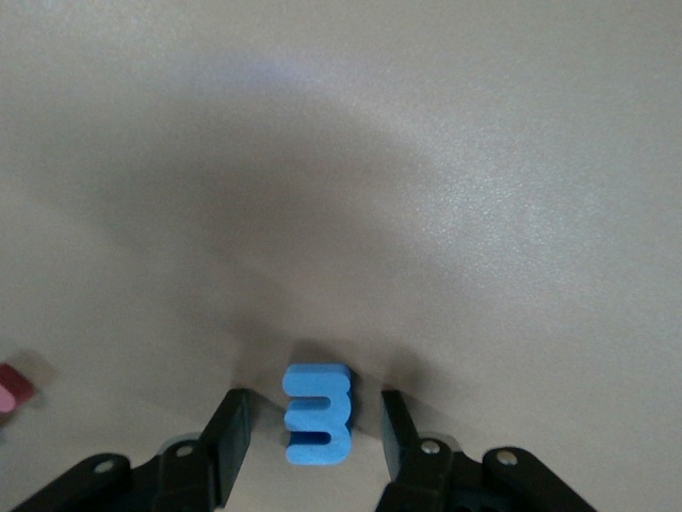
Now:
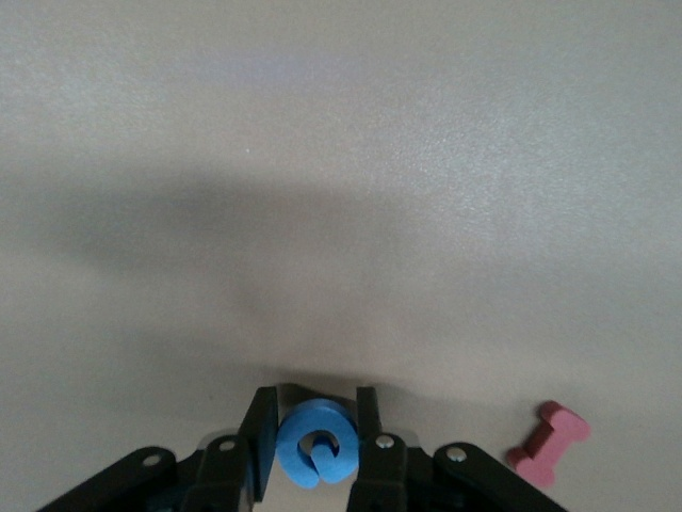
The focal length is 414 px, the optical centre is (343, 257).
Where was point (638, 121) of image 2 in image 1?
[125, 83]
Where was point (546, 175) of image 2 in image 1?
[16, 114]
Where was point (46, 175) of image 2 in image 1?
out of view
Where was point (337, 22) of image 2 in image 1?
out of view
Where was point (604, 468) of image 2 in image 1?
[56, 452]
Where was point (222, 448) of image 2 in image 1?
on the gripper
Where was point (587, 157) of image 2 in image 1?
[65, 107]
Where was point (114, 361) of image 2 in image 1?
out of view
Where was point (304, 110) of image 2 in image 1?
out of view
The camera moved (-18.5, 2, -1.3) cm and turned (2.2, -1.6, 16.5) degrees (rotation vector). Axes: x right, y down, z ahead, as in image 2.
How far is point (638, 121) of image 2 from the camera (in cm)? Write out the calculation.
Same point in image 1: (125, 83)
Lens distortion: small
With the camera's turn undone = (125, 83) rotated by (-2.2, 1.6, -16.5) degrees = (105, 169)
Disparity in x = 105 − 638 = -533 px
Pixels from centre = 105 − 343 = -238 px
Depth = (focal length × move right − pixels from centre × move ahead) / disparity = (414 × (-18.5) − (-238) × (-1.3)) / (-533) = (-7659 − 309.4) / (-533) = -7968.4 / (-533) = 15.0 cm
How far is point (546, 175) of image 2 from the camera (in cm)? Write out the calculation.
Same point in image 1: (16, 114)
Lens distortion: small
With the camera's turn undone = (16, 114) rotated by (-2.2, 1.6, -16.5) degrees = (13, 228)
Disparity in x = 13 − 546 = -533 px
Pixels from centre = 13 − 343 = -330 px
Depth = (focal length × move right − pixels from centre × move ahead) / disparity = (414 × (-18.5) − (-330) × (-1.3)) / (-533) = (-7659 − 429) / (-533) = -8088 / (-533) = 15.2 cm
